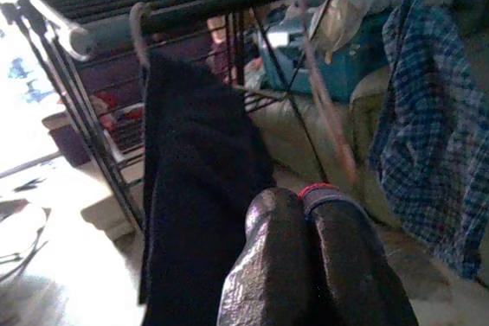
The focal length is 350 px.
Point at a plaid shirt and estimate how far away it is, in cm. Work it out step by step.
Position in the image: (439, 159)
Edge pixels: (383, 28), (478, 248)
Apparent size = sqrt((478 - 383)**2 + (248 - 28)**2) = 240 px
Actual size ~ 37.5 cm
Depth = focal length * actual size / apparent size = 350 * 37.5 / 240 = 54.7 cm
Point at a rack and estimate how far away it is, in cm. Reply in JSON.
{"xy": [78, 34], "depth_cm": 27.1}
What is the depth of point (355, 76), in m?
0.968
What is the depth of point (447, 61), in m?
0.467
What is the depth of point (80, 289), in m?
1.212
